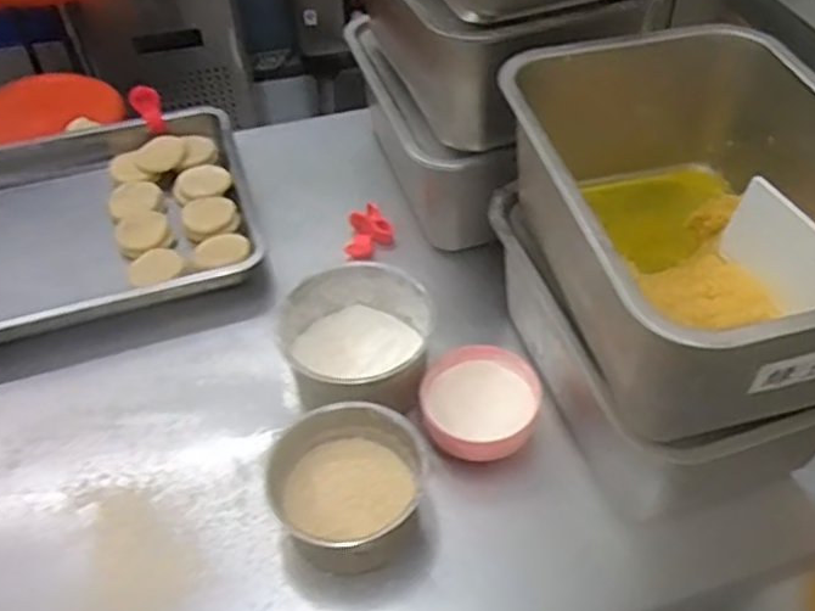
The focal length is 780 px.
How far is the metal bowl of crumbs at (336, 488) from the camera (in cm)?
66.9
